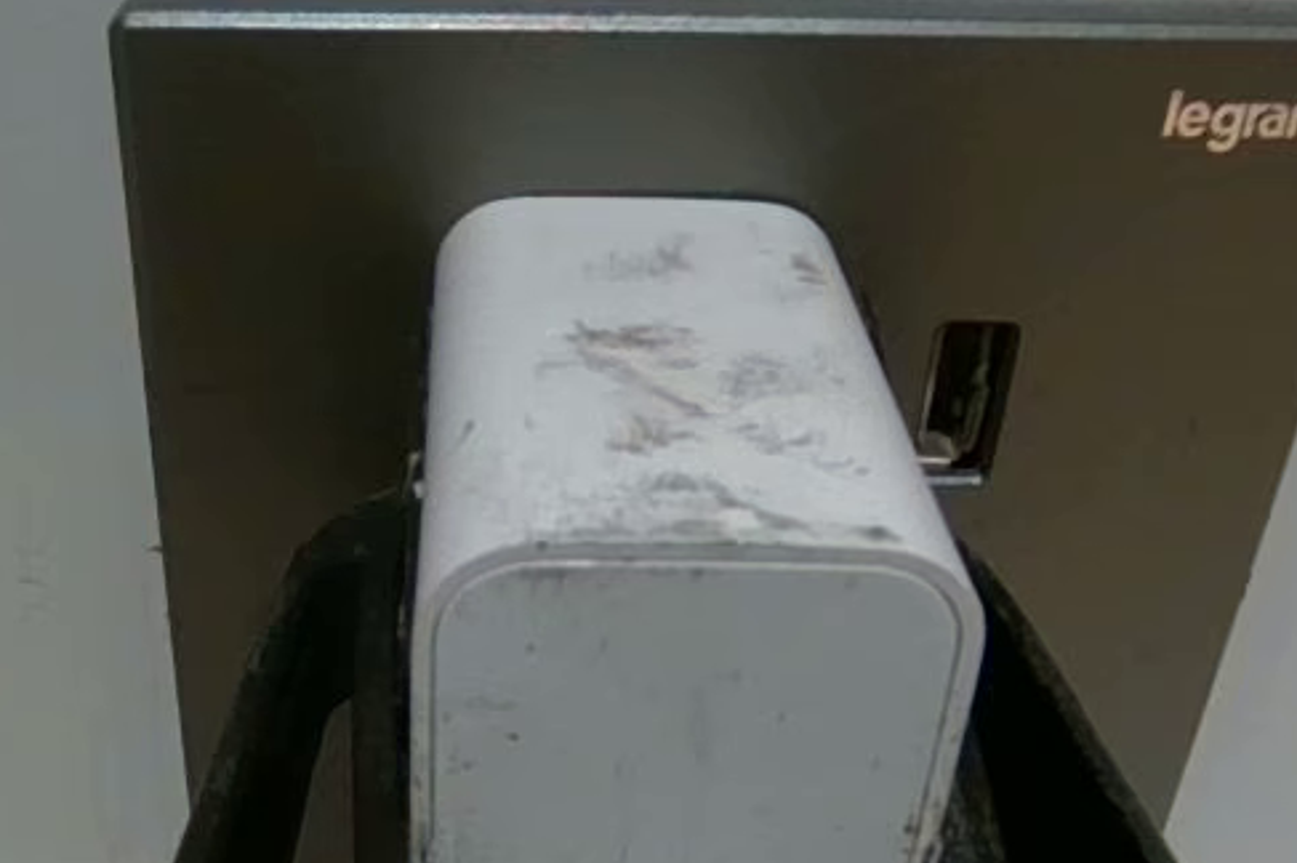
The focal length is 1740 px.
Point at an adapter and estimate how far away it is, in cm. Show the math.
Location: (691, 709)
Edges: (411, 779), (952, 779)
Span in the image = 952 - 411 = 541 px
Real span: about 2.9 cm
Distance = focal length * real span / span in the image = 1740 * 2.9 / 541 = 9.3 cm
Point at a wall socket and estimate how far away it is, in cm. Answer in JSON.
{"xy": [1095, 259], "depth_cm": 12.0}
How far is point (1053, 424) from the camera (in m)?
0.127
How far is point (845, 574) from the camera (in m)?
0.086
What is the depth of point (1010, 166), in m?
0.116
